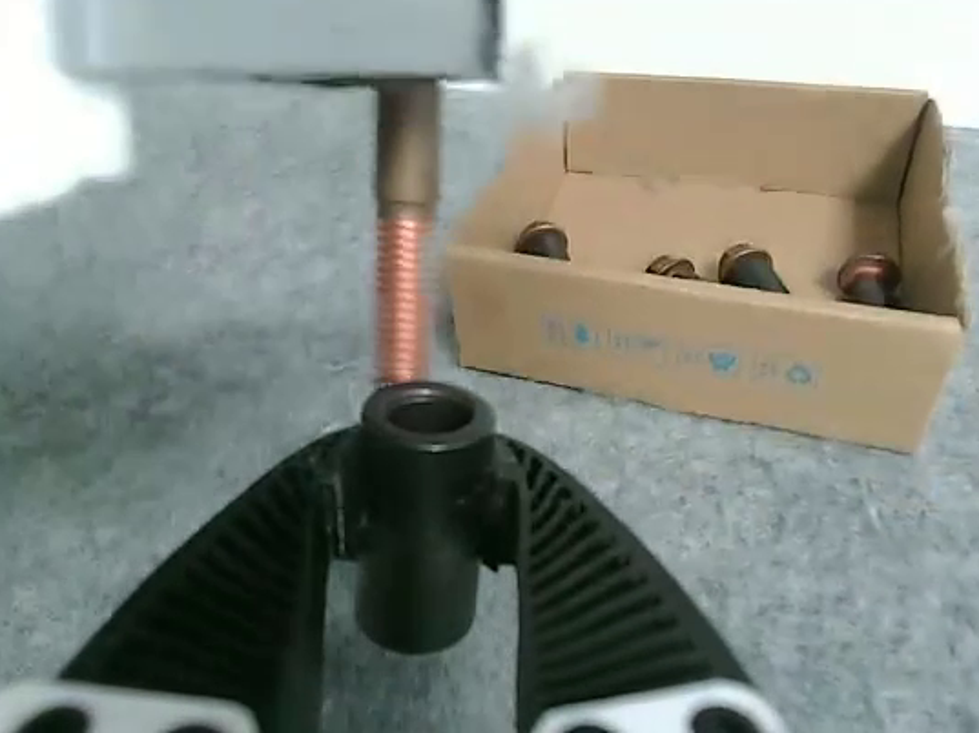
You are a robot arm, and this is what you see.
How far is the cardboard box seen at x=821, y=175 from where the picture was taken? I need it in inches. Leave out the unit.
14.3
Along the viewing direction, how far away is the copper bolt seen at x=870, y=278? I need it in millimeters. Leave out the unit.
298
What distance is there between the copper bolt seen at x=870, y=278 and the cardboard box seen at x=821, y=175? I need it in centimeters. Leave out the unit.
8.0
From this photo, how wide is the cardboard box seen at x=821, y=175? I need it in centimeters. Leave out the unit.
15.8
